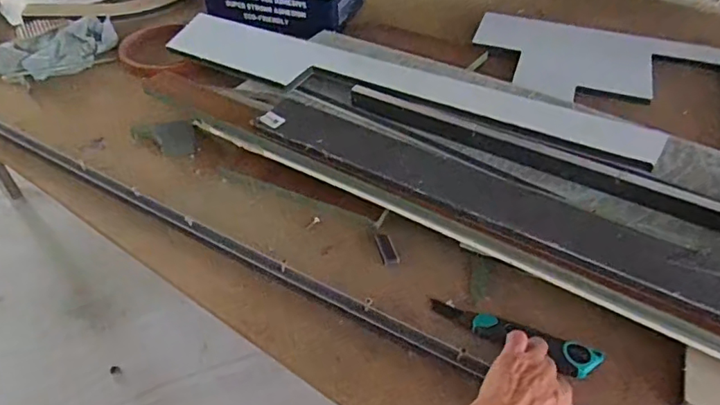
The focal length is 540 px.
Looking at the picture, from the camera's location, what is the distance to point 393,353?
0.597m

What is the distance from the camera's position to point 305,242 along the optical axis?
706 millimetres

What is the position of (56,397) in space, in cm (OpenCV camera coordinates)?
(-63.1, 40.5, 112.2)

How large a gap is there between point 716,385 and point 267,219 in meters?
0.546

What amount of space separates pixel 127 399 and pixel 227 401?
204 mm

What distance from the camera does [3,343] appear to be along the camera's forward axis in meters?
1.201

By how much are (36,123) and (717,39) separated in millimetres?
1363

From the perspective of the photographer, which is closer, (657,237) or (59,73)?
(657,237)

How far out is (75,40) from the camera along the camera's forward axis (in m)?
0.991

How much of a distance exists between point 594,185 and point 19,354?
1212 mm

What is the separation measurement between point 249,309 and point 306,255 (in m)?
0.102

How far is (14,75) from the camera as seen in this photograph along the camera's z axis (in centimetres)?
91.9

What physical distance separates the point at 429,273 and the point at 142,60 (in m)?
0.656

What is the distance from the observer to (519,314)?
24.58 inches

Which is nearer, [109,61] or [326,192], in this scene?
[326,192]

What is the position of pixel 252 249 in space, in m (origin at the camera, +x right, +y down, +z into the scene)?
(-0.134, 0.059, 0.674)

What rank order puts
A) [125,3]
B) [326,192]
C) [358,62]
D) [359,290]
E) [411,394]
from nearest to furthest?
[411,394] → [359,290] → [326,192] → [358,62] → [125,3]

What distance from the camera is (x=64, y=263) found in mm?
1283

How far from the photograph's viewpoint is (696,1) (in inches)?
44.40

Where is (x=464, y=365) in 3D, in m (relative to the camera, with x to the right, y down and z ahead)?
(0.111, 0.173, 0.570)

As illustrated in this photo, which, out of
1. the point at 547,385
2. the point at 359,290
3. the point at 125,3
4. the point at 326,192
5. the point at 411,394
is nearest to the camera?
the point at 547,385

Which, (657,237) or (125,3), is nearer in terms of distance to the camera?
(657,237)

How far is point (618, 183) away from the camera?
27.09 inches
